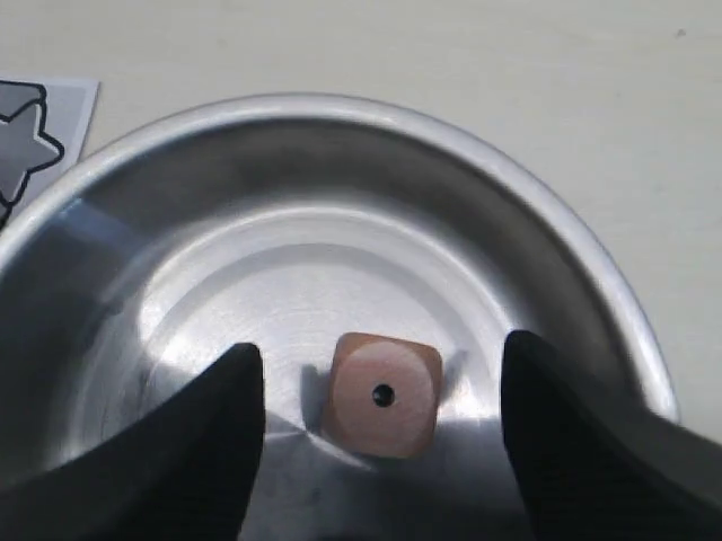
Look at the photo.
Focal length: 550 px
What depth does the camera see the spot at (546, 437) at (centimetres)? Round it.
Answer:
9
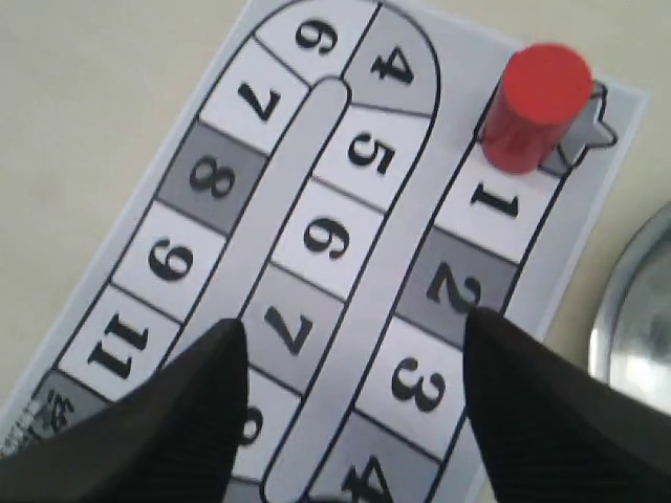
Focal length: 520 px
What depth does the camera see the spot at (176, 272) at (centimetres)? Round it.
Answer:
26
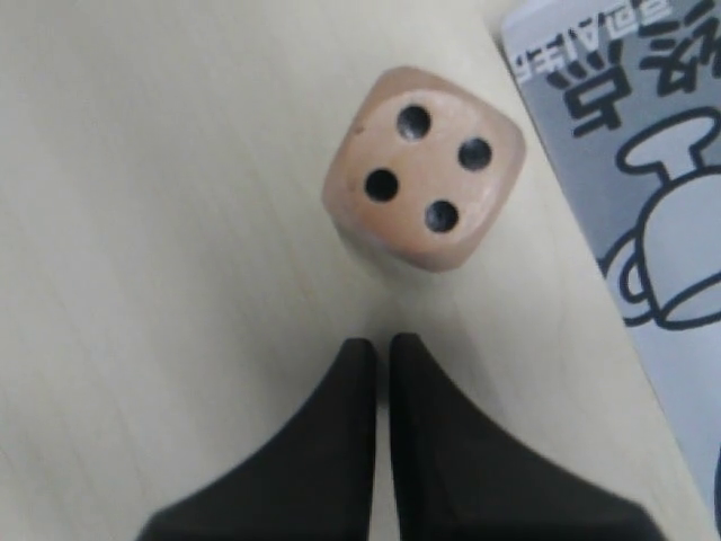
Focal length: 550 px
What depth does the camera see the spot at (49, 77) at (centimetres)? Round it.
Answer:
12
